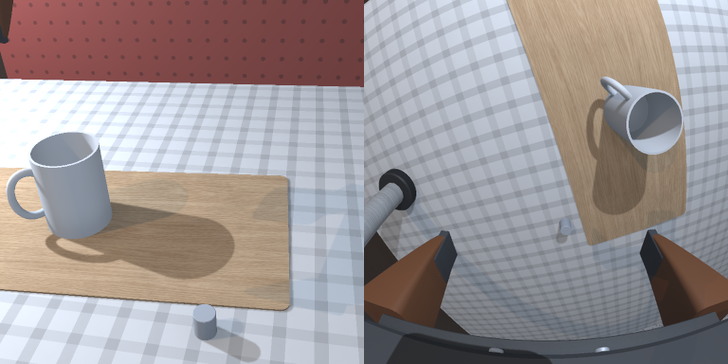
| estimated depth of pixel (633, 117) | 34.2 centimetres |
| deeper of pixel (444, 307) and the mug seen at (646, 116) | pixel (444, 307) |
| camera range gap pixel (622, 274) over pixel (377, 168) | 15.1 centimetres |
